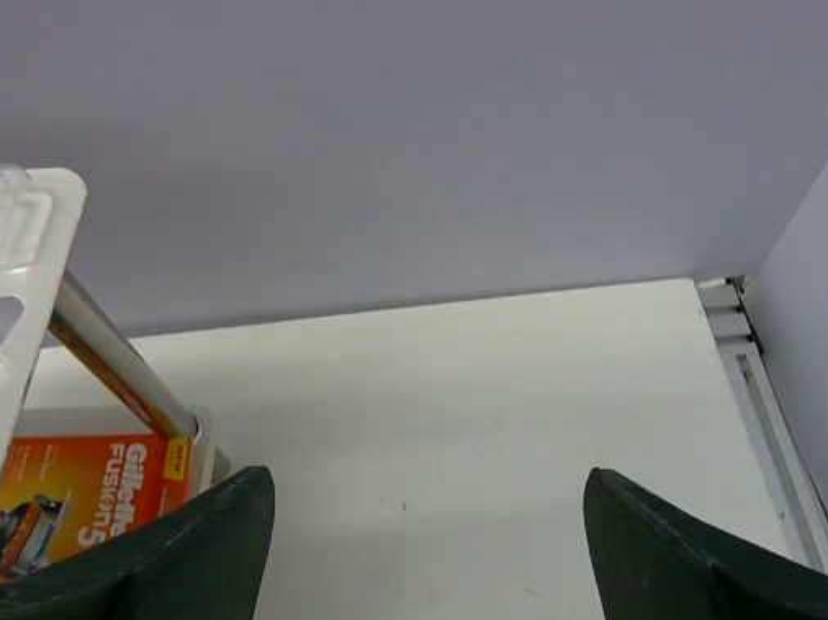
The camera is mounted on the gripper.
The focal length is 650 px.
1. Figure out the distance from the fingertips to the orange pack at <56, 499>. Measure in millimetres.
324
